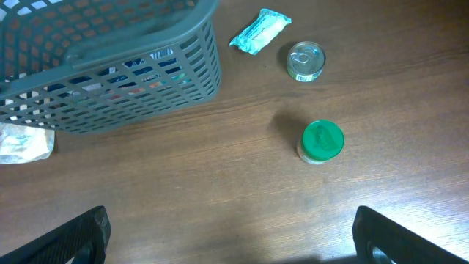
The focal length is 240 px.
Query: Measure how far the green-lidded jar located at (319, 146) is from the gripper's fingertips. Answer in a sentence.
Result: Measured from the fingertips, the green-lidded jar located at (319, 146) is 0.322 metres away.
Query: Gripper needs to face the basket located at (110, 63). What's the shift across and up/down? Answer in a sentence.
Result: To face the basket located at (110, 63) head-on, the hand should translate 0.128 metres to the left and 0.033 metres up.
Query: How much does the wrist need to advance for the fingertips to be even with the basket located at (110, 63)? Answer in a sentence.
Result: Ignoring sideways offset, the basket located at (110, 63) is ahead of the fingertips along the gripper's pointing direction by 0.181 metres.
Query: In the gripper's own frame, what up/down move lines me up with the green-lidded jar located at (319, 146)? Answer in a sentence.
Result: The gripper's vertical error to the green-lidded jar located at (319, 146), expressed in its own frame, is 0.110 metres down.
